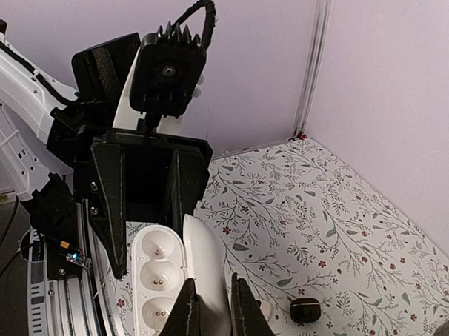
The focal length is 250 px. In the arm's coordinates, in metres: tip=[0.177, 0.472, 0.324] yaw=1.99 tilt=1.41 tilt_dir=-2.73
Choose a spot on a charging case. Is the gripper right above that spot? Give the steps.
Charging case: pixel (163, 260)
Spot straight below the gripper: (216, 289)
Offset right in the picture: about -0.022 m
Offset up in the picture: about 0.010 m
Picture right, in the arm's axes = (cos(yaw), sin(yaw)) = (cos(1.99), sin(1.99)) = (-0.407, 0.913)
Picture up, in the arm's axes = (-sin(yaw), cos(yaw)) = (-0.913, -0.407)
Move = offset right * picture right + offset up * picture up = -0.022 * (-0.407, 0.913) + 0.010 * (-0.913, -0.407) = (0.000, -0.024) m
Target = tip + move = (0.177, 0.472) + (0.000, -0.024) = (0.177, 0.448) m
Distance to move = sqrt(0.000^2 + (-0.024)^2) = 0.024 m
Lined up (within 0.02 m)? 0.024 >= 0.02, so no
